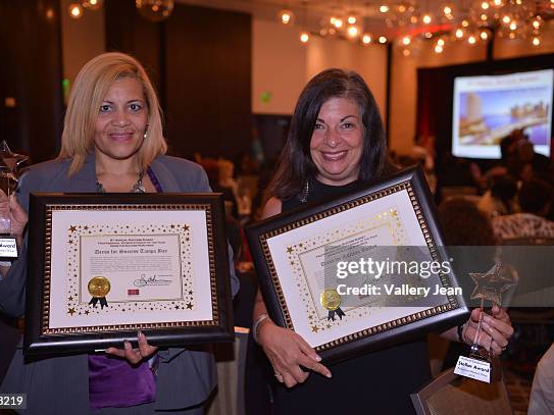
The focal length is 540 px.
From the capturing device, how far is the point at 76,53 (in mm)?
11712

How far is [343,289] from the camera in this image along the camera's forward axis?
1732 mm

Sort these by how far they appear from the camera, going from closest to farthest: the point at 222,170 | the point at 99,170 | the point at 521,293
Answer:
1. the point at 99,170
2. the point at 521,293
3. the point at 222,170

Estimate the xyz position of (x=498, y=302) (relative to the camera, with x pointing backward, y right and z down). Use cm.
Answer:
(-163, 66, 28)

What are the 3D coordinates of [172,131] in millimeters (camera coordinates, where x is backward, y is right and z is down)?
(-12252, -2377, -1747)

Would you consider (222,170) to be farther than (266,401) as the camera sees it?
Yes

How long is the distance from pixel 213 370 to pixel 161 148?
902 mm

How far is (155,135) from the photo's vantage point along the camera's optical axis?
7.05 ft

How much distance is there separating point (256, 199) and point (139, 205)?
312 cm

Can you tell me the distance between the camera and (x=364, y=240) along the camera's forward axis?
1.73 meters

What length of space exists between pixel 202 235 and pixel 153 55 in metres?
11.3

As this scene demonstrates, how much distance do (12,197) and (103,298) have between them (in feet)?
1.40

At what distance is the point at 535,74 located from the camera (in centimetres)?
1269

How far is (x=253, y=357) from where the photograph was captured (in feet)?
9.23

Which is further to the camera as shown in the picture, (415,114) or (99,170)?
(415,114)

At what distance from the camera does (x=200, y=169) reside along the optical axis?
83.5 inches

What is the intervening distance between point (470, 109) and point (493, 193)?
36.4 feet

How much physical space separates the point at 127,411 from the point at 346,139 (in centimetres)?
123

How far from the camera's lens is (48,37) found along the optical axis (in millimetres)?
8396

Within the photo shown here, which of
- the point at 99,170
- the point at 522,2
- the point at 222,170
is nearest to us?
the point at 99,170

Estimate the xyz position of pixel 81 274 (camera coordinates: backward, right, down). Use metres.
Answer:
(-1.72, -0.63, 0.22)

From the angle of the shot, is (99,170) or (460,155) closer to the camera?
(99,170)

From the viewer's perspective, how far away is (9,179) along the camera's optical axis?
5.51 ft
